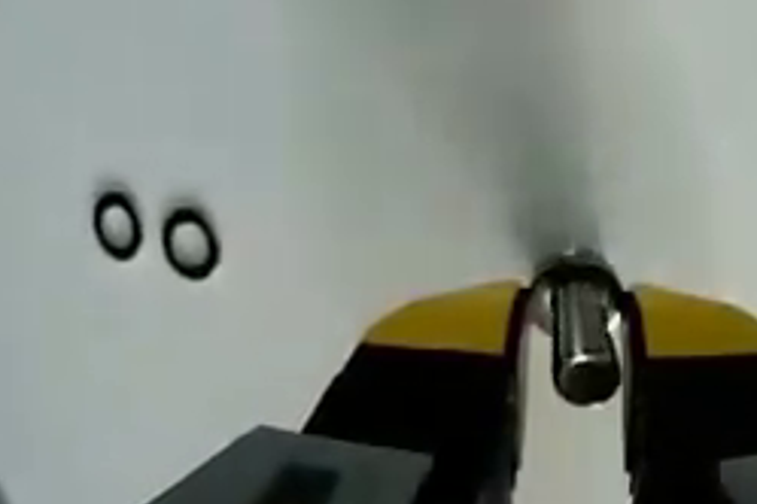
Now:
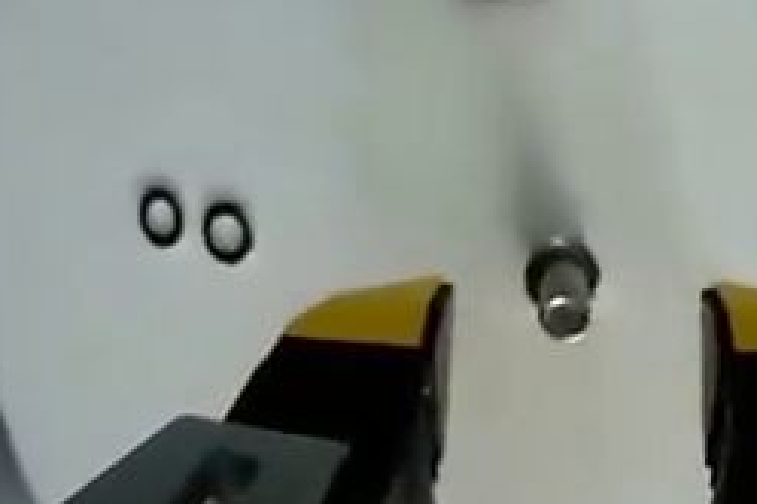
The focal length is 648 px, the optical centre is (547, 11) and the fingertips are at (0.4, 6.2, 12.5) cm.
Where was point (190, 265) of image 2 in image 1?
[149, 280]
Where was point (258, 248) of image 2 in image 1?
[224, 261]
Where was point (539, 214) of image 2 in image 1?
[547, 217]
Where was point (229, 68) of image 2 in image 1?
[189, 52]
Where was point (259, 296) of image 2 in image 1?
[233, 313]
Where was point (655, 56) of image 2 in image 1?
[683, 24]
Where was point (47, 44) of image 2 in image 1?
out of view
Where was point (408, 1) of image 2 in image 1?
out of view
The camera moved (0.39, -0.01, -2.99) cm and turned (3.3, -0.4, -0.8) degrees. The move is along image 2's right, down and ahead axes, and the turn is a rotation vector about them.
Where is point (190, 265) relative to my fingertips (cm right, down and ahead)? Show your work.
Same point in image 1: (149, 280)
Lens distortion: too large to triangulate
Depth ≈ 16.4 cm
Right of the camera ≈ -10.8 cm
Down from the camera ≈ 7.7 cm
Offset = (right, down, depth) - fingertips = (-10.8, 7.7, 16.4) - (0.4, 6.2, 12.5) = (-11.2, 1.5, 3.9) cm
Between the fingers? no
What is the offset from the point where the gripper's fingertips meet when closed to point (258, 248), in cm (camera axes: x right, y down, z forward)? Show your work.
Same point in image 1: (224, 261)
Lens distortion: large, but it has little effect on this depth
Corrected for the turn = (224, 261) rotated by (-3.3, 0.4, 0.8) degrees = (218, 299)
Parallax in y = 299 - 248 = 51 px
Pixels from centre = 299 - 11 = 288 px
Depth = (focal length * move down - pixels from centre * move ahead) / parallax = (648 * (-0.01) - 288 * (-2.99)) / 51 = (-6.48 - (-861.12)) / 51 = 854.64 / 51 = 16.8 cm
Right of the camera ≈ -8.5 cm
Down from the camera ≈ 7.0 cm
Offset = (right, down, depth) - fingertips = (-8.5, 7.0, 16.8) - (0.4, 6.2, 12.5) = (-8.9, 0.8, 4.3) cm
Between the fingers? no
